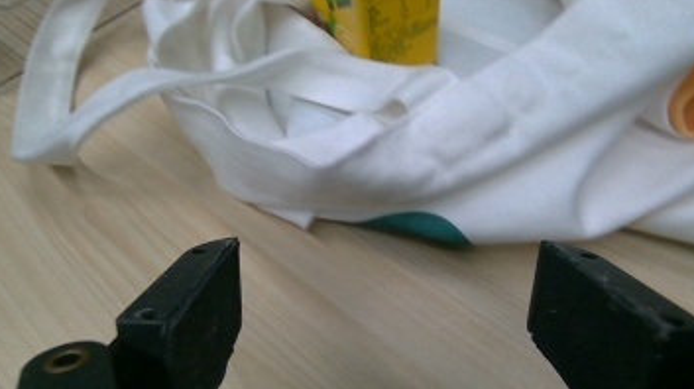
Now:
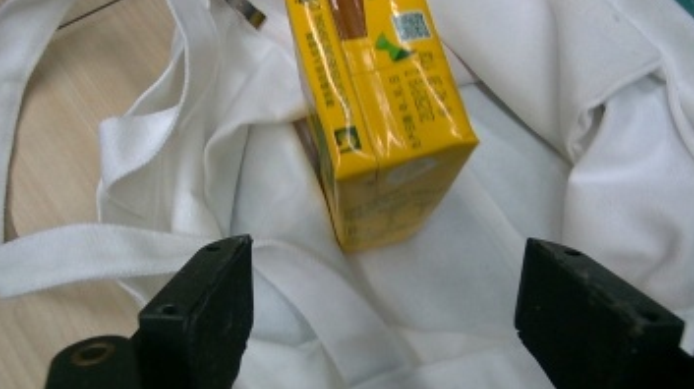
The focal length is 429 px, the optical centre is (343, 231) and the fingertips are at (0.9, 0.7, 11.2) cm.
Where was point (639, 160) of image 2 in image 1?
out of view
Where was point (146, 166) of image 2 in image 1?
[186, 22]
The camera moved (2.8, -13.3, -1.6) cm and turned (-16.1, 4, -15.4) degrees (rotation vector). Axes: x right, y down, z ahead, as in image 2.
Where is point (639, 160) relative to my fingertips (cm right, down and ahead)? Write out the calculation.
Same point in image 1: out of view, so can't triangulate
Depth by eye ≈ 19.1 cm
Right of the camera = (x − centre x) × depth / focal length = (639 − 343) × 19.1 / 429 = 13.2 cm
Down from the camera = (y − centre y) × depth / focal length = (160 − 231) × 19.1 / 429 = -3.2 cm
Offset = (right, down, depth) − fingertips = (13.2, -3.2, 19.1) − (0.9, 0.7, 11.2) = (12.3, -3.9, 7.9) cm
Would the fingertips close on that exact spot? no
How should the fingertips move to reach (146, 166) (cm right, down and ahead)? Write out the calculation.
Same point in image 1: (186, 22)
Lens distortion: small
Without the rotation = (186, 22) rotated by (16.1, -4, 15.4) degrees = (207, -217)
Parallax in y = -217 − 166 = -383 px
Pixels from centre = -217 − 231 = -448 px
Depth = (focal length × move down − pixels from centre × move ahead) / parallax = (429 × (-13.3) − (-448) × (-1.6)) / (-383) = (-5705.7 − 716.8) / (-383) = -6422.5 / (-383) = 16.8 cm
Right of the camera = (x − centre x) × depth / focal length = (146 − 343) × 16.8 / 429 = -7.7 cm
Down from the camera = (y − centre y) × depth / focal length = (166 − 231) × 16.8 / 429 = -2.5 cm
Offset = (right, down, depth) − fingertips = (-7.7, -2.5, 16.8) − (0.9, 0.7, 11.2) = (-8.6, -3.2, 5.6) cm
Would the fingertips close on that exact spot? no
